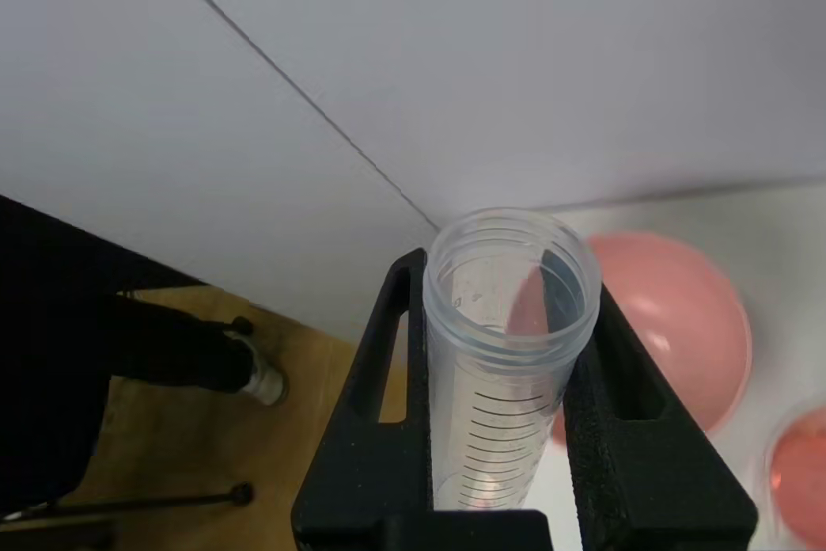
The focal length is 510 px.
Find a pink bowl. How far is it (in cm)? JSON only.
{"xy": [675, 295], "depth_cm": 35.1}
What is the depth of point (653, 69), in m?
0.293
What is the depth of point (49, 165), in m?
0.458
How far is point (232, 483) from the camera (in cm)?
145.5
